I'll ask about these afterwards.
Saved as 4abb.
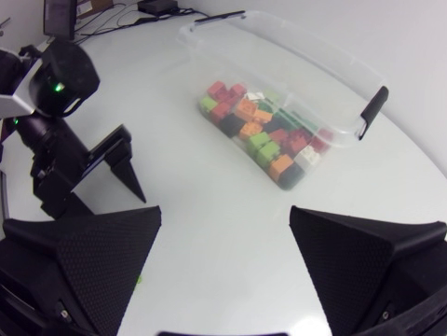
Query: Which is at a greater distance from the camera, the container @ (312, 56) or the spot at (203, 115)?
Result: The spot at (203, 115).
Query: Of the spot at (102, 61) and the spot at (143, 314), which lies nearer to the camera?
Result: The spot at (143, 314).
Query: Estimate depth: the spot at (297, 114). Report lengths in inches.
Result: Roughly 7.2 in.
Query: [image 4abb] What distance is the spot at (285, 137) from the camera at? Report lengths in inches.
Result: Roughly 9.5 in.
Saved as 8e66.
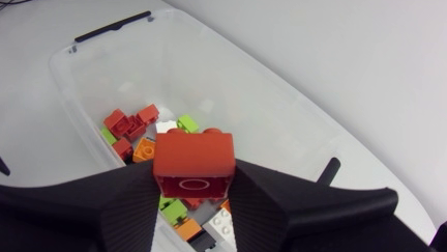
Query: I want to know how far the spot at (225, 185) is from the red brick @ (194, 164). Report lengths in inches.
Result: Roughly 0.8 in.
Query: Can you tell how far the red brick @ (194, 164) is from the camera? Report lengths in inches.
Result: Roughly 3.5 in.
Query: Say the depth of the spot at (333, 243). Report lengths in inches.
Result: Roughly 1.6 in.
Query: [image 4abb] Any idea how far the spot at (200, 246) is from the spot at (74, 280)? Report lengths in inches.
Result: Roughly 9.9 in.
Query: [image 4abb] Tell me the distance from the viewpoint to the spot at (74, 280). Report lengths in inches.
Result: Roughly 1.6 in.
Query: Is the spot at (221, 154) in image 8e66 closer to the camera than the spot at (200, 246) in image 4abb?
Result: Yes.
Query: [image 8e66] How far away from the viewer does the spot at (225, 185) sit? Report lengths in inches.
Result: Roughly 3.9 in.
